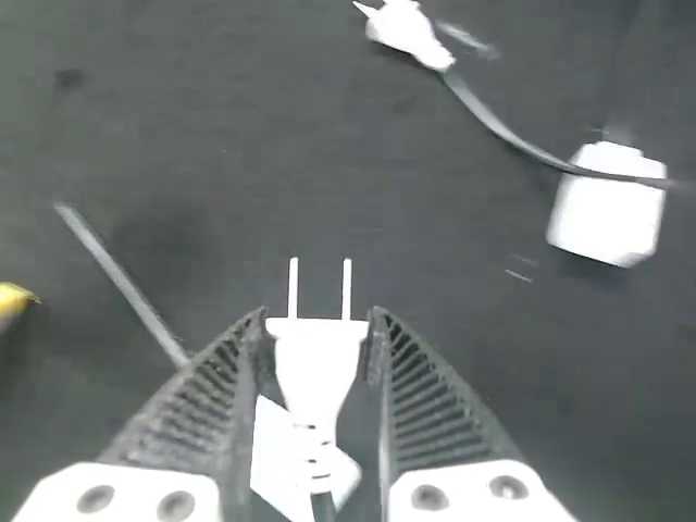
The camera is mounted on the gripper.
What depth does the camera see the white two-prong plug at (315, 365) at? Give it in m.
About 0.118 meters.

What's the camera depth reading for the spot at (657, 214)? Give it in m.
About 0.234 meters.

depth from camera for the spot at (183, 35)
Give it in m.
About 0.262 meters.

